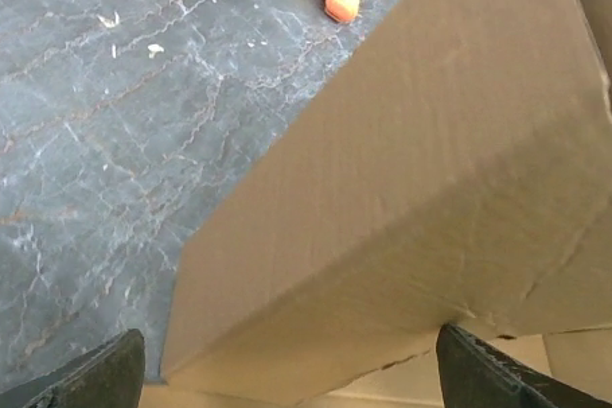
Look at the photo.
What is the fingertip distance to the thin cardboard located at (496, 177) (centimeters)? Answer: 7.9
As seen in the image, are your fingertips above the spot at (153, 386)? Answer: yes
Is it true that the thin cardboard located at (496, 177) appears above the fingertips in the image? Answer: yes
